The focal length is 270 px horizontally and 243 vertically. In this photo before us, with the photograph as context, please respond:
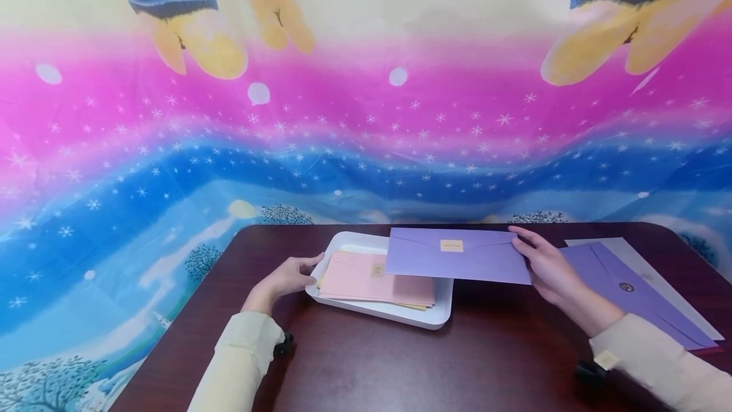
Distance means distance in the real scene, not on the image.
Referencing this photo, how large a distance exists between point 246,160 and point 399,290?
17.20 inches

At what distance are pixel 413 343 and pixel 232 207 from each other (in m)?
0.55

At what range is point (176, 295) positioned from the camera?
1.802 ft

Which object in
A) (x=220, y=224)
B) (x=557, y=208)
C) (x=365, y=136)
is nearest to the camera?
(x=365, y=136)

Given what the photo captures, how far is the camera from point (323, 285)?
21.30 inches

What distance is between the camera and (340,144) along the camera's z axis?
1.747ft

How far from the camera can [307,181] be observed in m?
0.59

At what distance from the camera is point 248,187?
654 millimetres

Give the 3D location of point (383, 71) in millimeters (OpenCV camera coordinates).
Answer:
(31, -221, 395)

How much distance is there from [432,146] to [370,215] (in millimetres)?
266

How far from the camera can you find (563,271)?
0.37 metres

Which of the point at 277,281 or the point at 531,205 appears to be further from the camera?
the point at 531,205

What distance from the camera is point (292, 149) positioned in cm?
53.9

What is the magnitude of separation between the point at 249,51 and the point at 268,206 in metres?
0.38

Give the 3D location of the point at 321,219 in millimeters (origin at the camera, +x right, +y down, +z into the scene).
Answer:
(-104, 40, 700)

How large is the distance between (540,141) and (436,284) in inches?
12.71

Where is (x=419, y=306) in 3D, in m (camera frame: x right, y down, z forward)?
(0.105, 0.202, 0.487)

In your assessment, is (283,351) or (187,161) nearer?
(283,351)

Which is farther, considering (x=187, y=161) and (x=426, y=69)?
(x=187, y=161)

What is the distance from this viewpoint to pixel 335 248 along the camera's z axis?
1.976 ft

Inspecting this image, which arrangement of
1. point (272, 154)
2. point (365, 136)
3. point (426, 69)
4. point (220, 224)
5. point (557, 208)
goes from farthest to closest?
1. point (220, 224)
2. point (557, 208)
3. point (272, 154)
4. point (365, 136)
5. point (426, 69)

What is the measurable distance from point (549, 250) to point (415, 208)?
0.27m

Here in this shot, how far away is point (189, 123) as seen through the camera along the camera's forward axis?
54.5 centimetres
